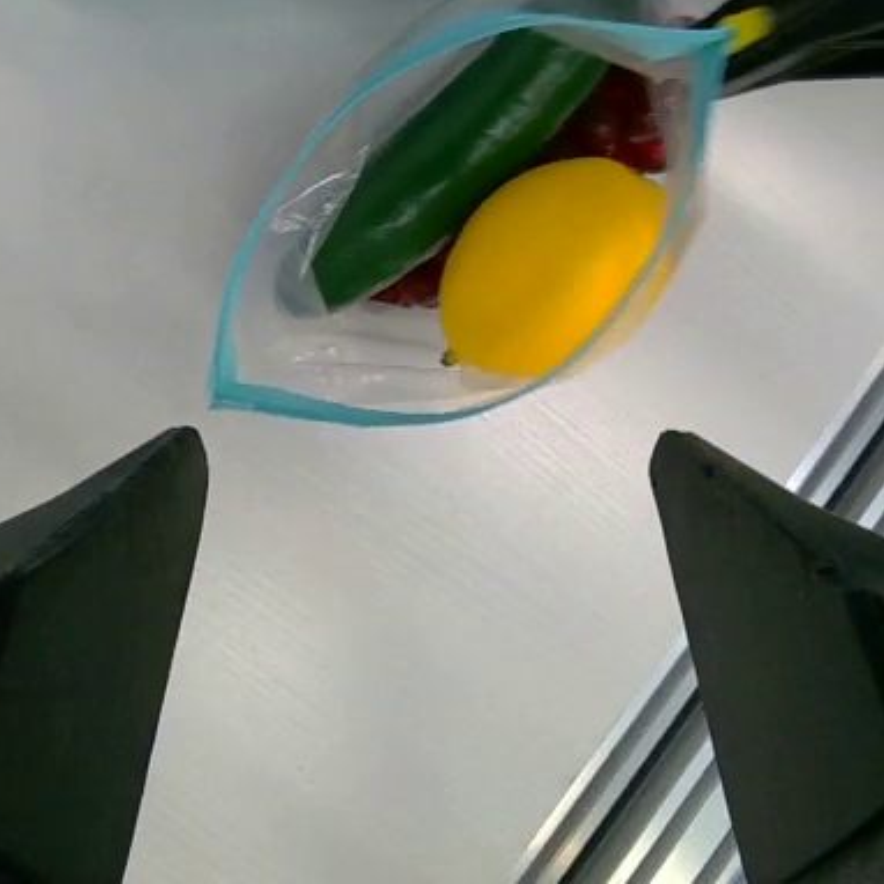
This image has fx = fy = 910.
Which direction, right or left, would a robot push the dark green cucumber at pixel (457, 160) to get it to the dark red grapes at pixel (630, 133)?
right
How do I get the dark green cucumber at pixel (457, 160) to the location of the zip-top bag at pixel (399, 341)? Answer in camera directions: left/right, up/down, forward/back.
2.3 cm to the left, then 5.9 cm down, then 7.9 cm forward
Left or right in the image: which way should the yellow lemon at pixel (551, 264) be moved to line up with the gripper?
left
